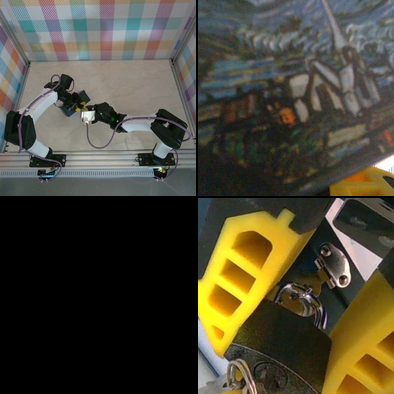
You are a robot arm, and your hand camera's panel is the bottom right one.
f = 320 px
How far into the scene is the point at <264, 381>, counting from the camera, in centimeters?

The point at <264, 381> sits about 10.1 cm away.

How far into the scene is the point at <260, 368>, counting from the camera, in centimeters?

The point at <260, 368> sits about 10.0 cm away.

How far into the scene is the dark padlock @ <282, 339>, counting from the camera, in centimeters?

The dark padlock @ <282, 339> sits about 10.2 cm away.

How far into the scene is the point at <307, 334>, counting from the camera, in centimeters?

The point at <307, 334> sits about 10.6 cm away.

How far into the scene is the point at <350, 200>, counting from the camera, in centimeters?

The point at <350, 200> sits about 16.2 cm away.

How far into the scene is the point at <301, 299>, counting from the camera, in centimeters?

The point at <301, 299> sits about 13.1 cm away.

